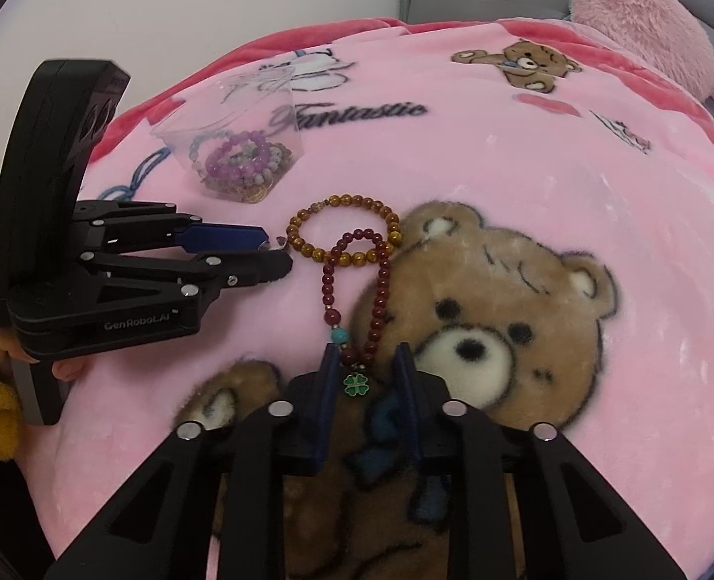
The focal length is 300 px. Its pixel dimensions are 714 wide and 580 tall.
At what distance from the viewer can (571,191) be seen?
0.552 feet

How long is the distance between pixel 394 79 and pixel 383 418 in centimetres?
36.6

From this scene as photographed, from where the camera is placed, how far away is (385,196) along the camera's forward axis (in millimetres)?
188

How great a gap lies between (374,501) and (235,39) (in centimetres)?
92.6

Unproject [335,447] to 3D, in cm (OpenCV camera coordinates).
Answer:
(-0.8, 6.0, 10.4)

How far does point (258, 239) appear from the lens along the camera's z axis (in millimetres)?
174

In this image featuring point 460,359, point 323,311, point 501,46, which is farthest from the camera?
point 501,46

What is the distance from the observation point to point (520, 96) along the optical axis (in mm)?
260

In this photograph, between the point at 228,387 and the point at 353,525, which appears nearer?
the point at 353,525

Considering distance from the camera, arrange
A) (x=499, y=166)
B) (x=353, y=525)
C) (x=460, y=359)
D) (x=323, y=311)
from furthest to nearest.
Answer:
(x=499, y=166) → (x=323, y=311) → (x=460, y=359) → (x=353, y=525)

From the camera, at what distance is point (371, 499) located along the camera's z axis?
0.296 ft

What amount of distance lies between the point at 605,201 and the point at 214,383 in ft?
0.890

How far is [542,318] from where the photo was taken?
122 millimetres

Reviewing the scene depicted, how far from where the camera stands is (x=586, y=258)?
0.137m

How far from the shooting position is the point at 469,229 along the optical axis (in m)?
0.163

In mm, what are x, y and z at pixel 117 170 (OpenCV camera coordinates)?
(-323, -155, 287)

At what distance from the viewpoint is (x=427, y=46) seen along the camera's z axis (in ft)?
1.302

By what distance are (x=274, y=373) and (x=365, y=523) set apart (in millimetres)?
73

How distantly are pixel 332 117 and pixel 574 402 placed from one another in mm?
289

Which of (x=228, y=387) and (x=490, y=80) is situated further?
(x=490, y=80)

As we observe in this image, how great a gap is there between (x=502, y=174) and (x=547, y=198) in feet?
0.123

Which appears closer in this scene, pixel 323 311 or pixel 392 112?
pixel 323 311

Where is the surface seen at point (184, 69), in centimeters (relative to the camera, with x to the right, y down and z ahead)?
(-44.3, -54.8, 51.5)
